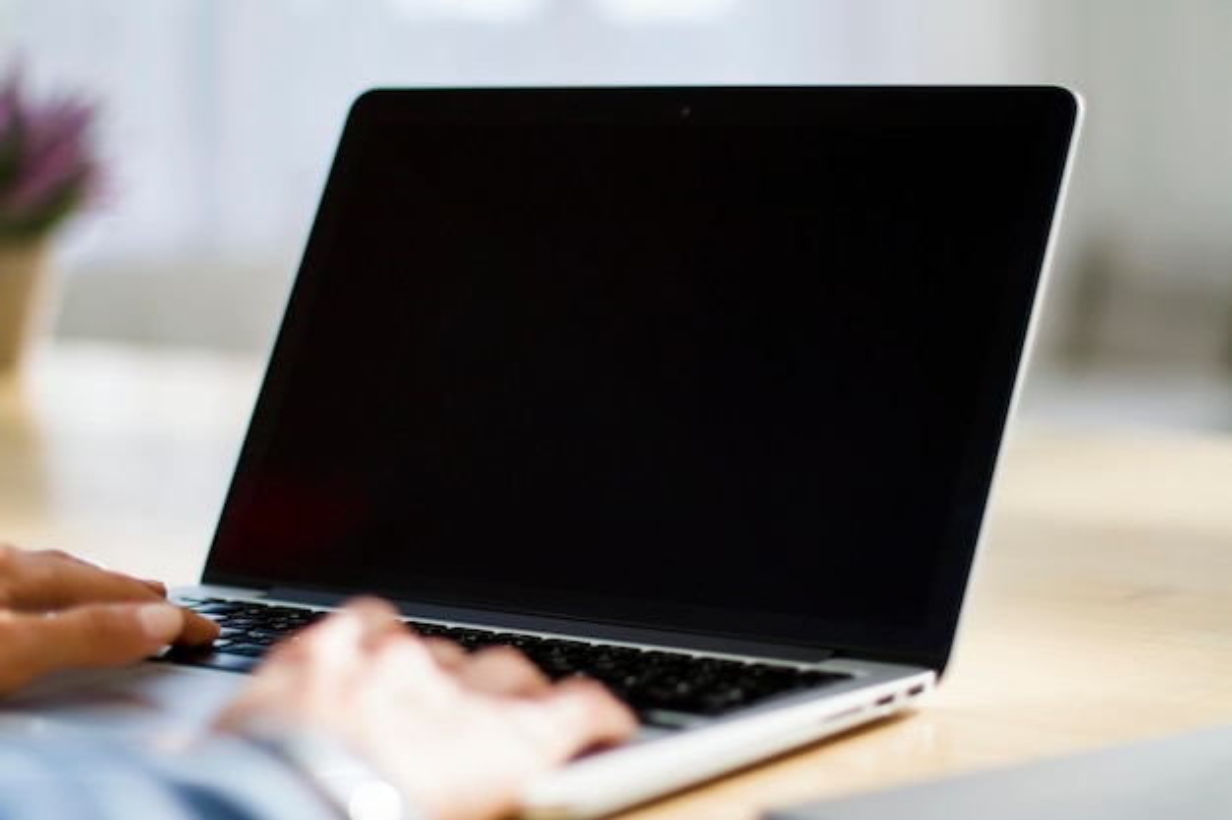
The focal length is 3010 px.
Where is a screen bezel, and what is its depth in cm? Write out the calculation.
Position in the image: (729, 111)
Endpoints: (292, 293), (1036, 299)
Span in the image = √((1036 − 292)² + (299 − 293)²) = 744 px
Real span ≈ 28.0 cm
Depth = focal length × real span / span in the image = 3010 × 28.0 / 744 = 113.3 cm
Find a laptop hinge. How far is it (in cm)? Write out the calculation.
Position in the image: (575, 628)
Endpoints: (268, 592), (831, 655)
Span in the image = √((831 − 268)² + (655 − 592)²) = 567 px
Real span ≈ 20.6 cm
Depth = focal length × real span / span in the image = 3010 × 20.6 / 567 = 109.4 cm
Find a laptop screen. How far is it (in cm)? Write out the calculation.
Position in the image: (654, 354)
Endpoints: (252, 425), (1032, 290)
Span in the image = √((1032 − 252)² + (425 − 290)²) = 792 px
Real span ≈ 30.3 cm
Depth = focal length × real span / span in the image = 3010 × 30.3 / 792 = 115.2 cm
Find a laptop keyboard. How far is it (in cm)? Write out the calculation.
Position in the image: (557, 657)
Endpoints: (168, 651), (835, 681)
Span in the image = √((835 − 168)² + (681 − 651)²) = 668 px
Real span ≈ 22.1 cm
Depth = focal length × real span / span in the image = 3010 × 22.1 / 668 = 99.6 cm
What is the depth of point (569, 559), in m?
1.14
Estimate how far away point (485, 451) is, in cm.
118.3
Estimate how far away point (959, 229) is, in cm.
110.8
